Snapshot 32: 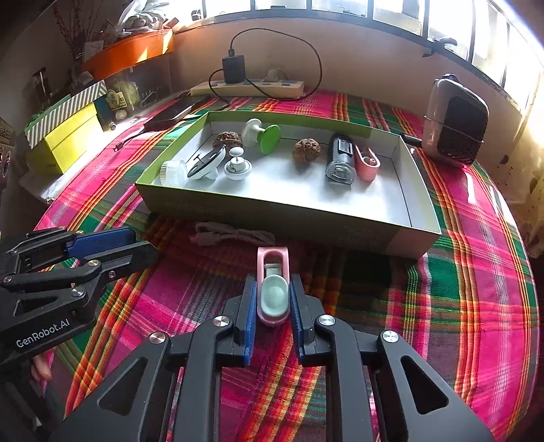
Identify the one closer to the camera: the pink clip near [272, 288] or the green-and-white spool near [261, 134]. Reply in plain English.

Looking at the pink clip near [272, 288] and the green-and-white spool near [261, 134], the camera sits closer to the pink clip.

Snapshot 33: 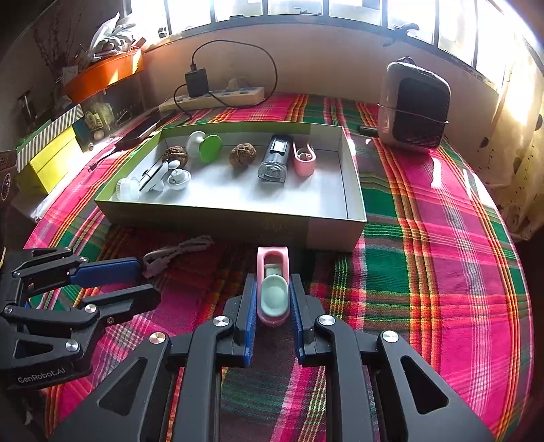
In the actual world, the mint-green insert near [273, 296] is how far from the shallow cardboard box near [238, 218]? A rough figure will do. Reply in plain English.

The estimated distance from the shallow cardboard box near [238, 218] to the mint-green insert near [273, 296] is 6 centimeters.

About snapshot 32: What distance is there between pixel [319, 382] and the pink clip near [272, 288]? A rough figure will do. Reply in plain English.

In the real scene, pixel [319, 382] and the pink clip near [272, 288] are separated by 6 centimeters, point to point.

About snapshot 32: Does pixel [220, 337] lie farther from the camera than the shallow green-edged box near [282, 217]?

No.

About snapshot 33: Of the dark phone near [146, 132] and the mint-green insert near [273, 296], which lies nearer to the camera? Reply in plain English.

Of the two, the dark phone near [146, 132] and the mint-green insert near [273, 296], the one nearest the camera is the mint-green insert.

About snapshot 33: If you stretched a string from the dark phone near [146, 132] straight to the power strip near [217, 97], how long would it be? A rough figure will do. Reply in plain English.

The distance from the dark phone near [146, 132] to the power strip near [217, 97] is 17 centimeters.

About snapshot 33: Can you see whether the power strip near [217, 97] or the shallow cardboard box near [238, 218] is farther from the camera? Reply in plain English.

Measured from the camera, the farther of the power strip near [217, 97] and the shallow cardboard box near [238, 218] is the power strip.

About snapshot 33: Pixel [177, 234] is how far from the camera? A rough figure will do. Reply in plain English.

Pixel [177, 234] sits 16 centimeters from the camera.

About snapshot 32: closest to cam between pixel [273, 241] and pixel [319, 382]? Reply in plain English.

The nearer to the camera, of pixel [273, 241] and pixel [319, 382], is pixel [319, 382].

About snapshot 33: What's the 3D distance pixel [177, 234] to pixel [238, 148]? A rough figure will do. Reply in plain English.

Taking depth into account, pixel [177, 234] and pixel [238, 148] are 11 centimeters apart.

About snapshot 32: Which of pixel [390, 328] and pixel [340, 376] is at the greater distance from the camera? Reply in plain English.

Of the pair pixel [390, 328] and pixel [340, 376], the one farther out is pixel [390, 328].

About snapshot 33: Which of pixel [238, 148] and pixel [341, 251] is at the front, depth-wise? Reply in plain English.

Between pixel [238, 148] and pixel [341, 251], the one closer to the camera is pixel [341, 251].

